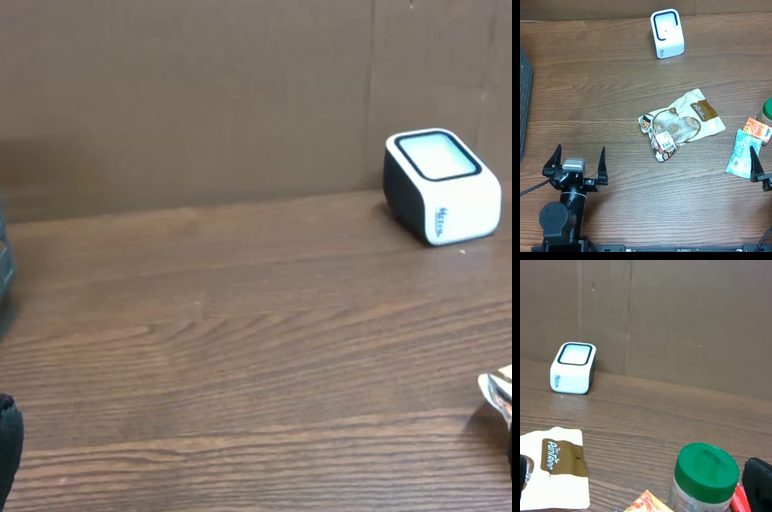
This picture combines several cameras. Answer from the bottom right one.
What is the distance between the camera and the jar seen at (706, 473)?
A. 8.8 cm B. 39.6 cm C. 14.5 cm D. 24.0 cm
D.

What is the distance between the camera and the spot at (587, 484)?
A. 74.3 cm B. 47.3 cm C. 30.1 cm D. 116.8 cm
C.

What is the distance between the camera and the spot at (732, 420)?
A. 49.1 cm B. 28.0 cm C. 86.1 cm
A.

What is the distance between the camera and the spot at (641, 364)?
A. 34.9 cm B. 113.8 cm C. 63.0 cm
C.

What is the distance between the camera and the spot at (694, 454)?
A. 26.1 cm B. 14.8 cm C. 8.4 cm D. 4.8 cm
A.

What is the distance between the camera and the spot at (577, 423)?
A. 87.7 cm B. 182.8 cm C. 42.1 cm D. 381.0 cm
C.

